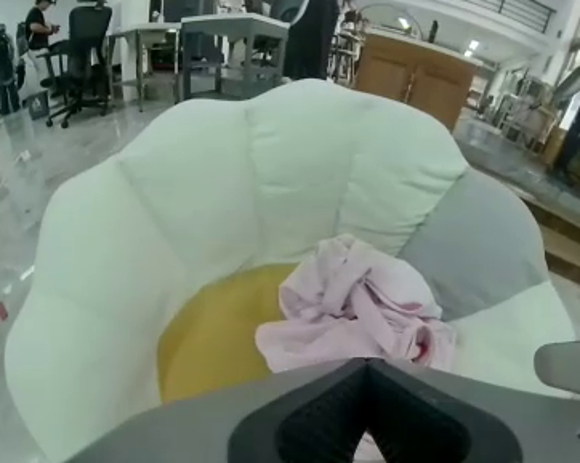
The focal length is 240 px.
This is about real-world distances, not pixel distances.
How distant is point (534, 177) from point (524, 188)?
162mm

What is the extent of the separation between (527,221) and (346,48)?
3.80m

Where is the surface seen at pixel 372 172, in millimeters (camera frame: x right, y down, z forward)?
(146, -111, 417)

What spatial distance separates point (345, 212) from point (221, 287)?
0.25m

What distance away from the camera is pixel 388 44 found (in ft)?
3.05

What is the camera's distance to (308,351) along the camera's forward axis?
0.785 ft

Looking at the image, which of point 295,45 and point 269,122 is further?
point 295,45

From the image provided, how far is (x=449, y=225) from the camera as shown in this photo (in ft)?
1.20

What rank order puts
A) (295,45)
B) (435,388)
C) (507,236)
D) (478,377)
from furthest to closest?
(295,45)
(507,236)
(478,377)
(435,388)

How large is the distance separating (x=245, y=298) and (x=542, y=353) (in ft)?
1.24

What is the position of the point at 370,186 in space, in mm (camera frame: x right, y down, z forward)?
(144, -83, 418)

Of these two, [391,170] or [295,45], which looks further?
[295,45]

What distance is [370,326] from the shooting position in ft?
0.78

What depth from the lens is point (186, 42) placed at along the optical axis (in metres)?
1.54

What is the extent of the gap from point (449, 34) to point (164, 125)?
251.49 inches

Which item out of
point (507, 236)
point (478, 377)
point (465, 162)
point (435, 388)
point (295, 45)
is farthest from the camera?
point (295, 45)

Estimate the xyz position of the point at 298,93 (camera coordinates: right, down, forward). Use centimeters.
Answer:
(0.7, -27.4, 45.5)

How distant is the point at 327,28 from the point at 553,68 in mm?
5171

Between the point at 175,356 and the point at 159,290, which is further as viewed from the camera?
the point at 159,290

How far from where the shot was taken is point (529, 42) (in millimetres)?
2734

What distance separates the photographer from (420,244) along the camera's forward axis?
15.34 inches

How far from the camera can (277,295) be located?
0.40m

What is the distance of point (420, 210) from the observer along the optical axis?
39.6 centimetres
